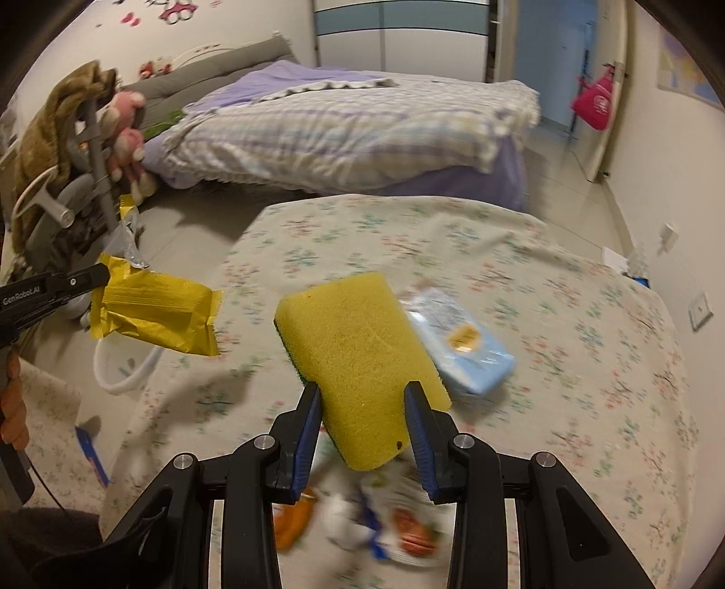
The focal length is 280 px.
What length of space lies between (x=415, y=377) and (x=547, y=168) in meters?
1.987

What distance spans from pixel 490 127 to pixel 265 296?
1.334ft

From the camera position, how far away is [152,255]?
89.3 centimetres

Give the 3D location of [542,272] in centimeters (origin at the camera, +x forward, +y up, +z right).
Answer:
(30.9, 6.1, 23.2)

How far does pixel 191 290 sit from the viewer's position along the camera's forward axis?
19.1 cm

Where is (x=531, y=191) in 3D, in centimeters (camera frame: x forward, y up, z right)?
(112.6, 64.9, 84.6)

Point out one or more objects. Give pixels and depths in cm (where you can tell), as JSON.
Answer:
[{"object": "yellow sponge", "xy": [358, 362], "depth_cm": 12.1}, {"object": "bin", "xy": [122, 362]}, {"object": "light blue tissue pack", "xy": [462, 344], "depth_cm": 21.8}, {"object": "orange wrapper", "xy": [295, 522], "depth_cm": 16.1}, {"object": "printed pouch", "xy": [407, 534], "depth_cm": 13.6}]

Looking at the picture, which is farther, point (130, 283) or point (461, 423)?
point (461, 423)

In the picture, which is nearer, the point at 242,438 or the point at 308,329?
the point at 308,329

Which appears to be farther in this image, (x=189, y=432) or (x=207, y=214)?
(x=207, y=214)

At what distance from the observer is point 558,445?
0.192 metres

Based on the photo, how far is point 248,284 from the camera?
1.043 ft

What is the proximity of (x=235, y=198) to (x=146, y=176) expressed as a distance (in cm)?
65.4

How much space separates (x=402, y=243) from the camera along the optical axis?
1.102 ft

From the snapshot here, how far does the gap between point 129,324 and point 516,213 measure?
46.4 centimetres

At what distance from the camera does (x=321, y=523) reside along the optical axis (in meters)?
0.171

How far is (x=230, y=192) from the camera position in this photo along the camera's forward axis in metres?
1.111

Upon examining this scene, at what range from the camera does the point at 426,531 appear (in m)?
0.138
